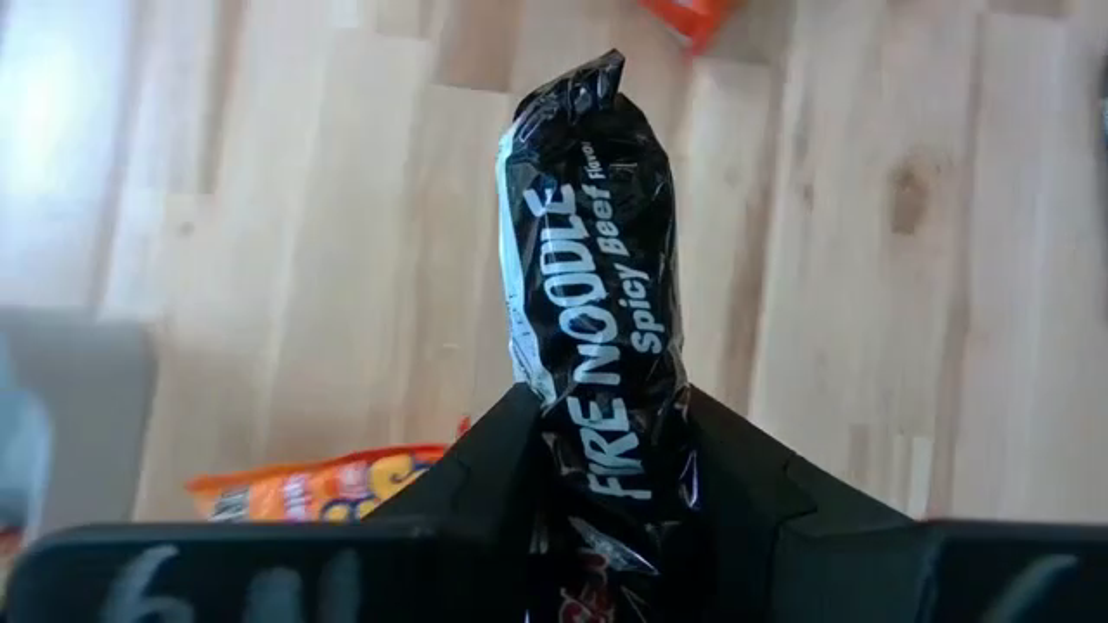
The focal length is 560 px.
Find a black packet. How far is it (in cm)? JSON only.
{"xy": [582, 163], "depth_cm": 8.9}
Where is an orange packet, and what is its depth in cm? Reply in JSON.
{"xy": [333, 490], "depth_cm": 22.4}
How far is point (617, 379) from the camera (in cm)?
8.3
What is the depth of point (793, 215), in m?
0.27
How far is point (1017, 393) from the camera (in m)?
0.26
